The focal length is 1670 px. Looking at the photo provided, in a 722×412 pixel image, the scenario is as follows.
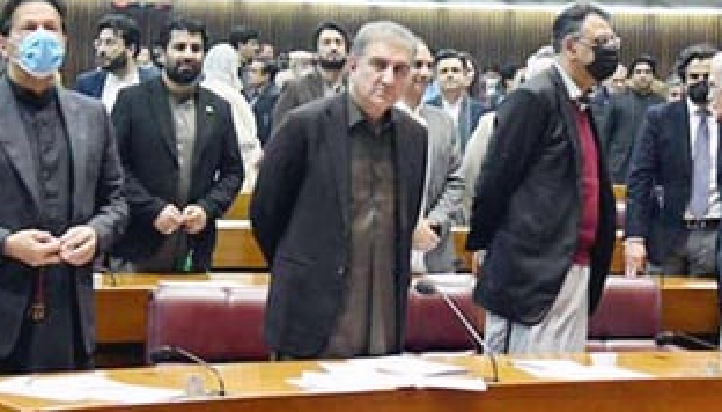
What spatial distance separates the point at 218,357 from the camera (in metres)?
4.56

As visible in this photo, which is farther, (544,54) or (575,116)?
(544,54)

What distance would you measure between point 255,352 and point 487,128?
6.07 feet

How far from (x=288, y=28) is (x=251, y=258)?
13.6m

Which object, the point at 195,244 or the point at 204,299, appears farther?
the point at 195,244

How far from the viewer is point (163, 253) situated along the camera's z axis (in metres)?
5.48

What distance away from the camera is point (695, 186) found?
19.3 ft

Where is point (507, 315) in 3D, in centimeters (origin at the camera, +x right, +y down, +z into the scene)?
(37, 28, 424)

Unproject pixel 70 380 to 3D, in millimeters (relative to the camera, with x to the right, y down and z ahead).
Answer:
(-566, 341, 3297)

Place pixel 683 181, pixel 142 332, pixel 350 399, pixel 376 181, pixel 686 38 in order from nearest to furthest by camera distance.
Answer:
pixel 350 399
pixel 376 181
pixel 142 332
pixel 683 181
pixel 686 38

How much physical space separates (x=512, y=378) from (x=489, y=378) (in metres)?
0.06

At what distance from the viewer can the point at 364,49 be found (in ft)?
12.8

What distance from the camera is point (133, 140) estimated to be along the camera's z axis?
519 cm

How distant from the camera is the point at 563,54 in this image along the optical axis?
14.2ft

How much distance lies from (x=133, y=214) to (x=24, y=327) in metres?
1.35

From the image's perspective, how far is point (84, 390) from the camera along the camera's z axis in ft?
10.4

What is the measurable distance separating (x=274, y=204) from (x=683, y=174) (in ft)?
7.80

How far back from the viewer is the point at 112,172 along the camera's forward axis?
3902mm

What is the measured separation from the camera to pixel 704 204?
5909mm

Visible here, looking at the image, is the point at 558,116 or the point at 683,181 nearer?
the point at 558,116

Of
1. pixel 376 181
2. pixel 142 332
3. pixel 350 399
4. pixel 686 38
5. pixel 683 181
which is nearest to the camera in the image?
pixel 350 399

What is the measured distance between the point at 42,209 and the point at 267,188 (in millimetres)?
522

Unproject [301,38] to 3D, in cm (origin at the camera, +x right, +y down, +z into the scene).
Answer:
(-71, -203, 2037)
